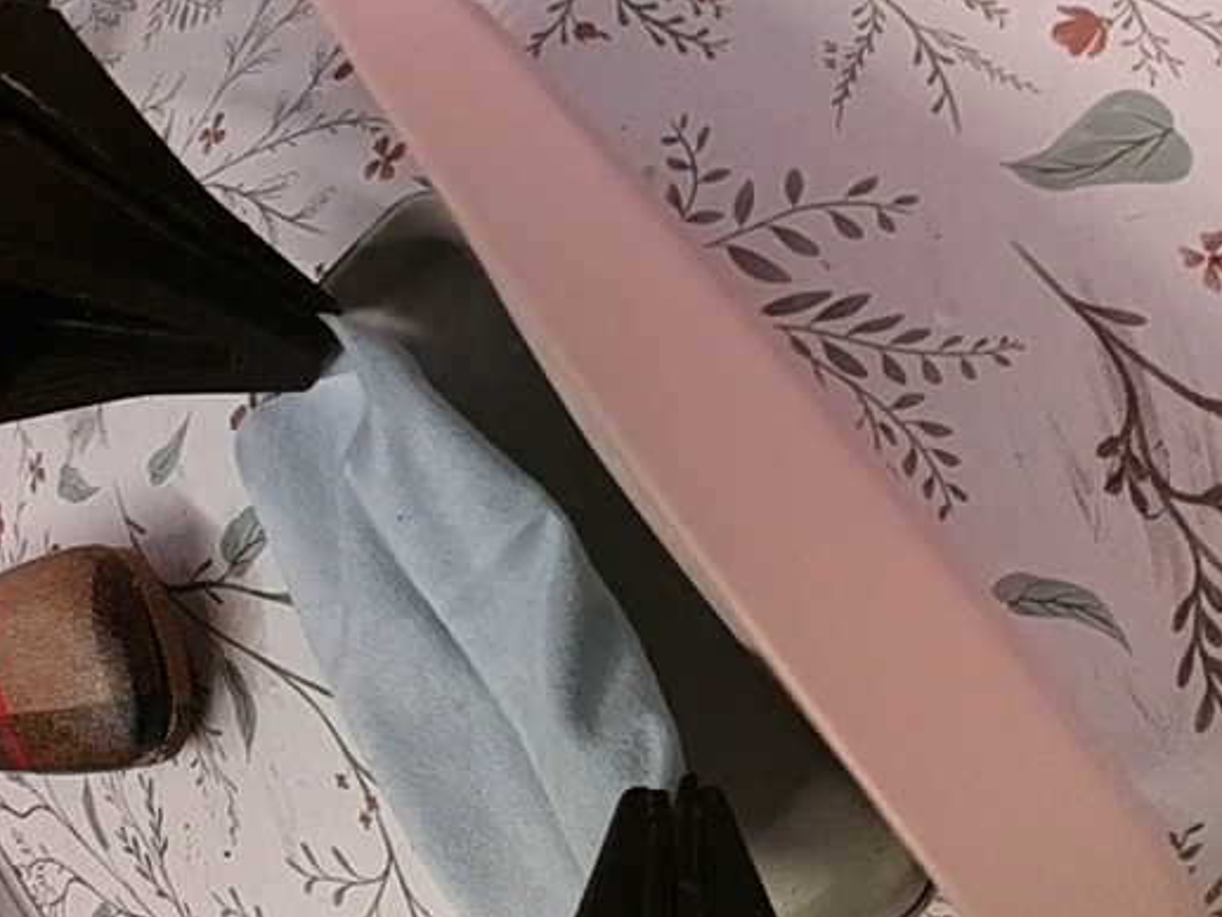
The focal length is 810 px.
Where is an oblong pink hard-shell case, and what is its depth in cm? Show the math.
Position in the image: (809, 551)
Opposite edges: (651, 521), (815, 392)
Size in pixels = sqrt((815 - 651)**2 + (521 - 392)**2) = 209 px
Real size ~ 1.4 cm
Distance from the camera = focal length * real size / size in pixels = 810 * 1.4 / 209 = 5.4 cm
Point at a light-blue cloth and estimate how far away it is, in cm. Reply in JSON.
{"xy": [488, 672], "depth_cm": 12.1}
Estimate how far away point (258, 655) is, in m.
0.174
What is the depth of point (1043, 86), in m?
0.128
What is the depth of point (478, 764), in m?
0.122
